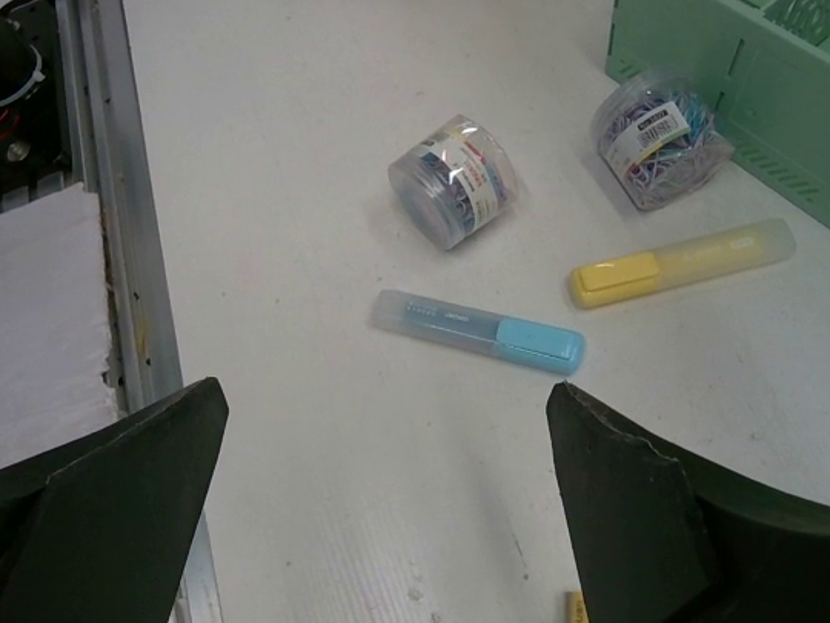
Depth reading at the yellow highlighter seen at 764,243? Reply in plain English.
The distance from the camera to the yellow highlighter seen at 764,243 comes out to 12.5 inches.
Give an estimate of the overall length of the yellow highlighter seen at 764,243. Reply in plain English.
Measured along its longest side, the yellow highlighter seen at 764,243 is about 4.7 inches.
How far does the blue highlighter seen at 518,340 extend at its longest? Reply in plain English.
The real-world length of the blue highlighter seen at 518,340 comes to approximately 4.8 inches.
